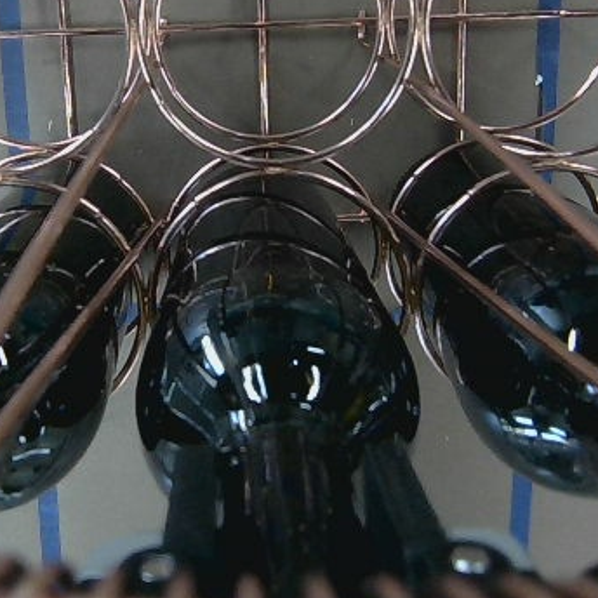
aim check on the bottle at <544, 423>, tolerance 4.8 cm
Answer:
no
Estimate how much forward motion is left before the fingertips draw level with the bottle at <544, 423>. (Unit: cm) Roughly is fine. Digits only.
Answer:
5
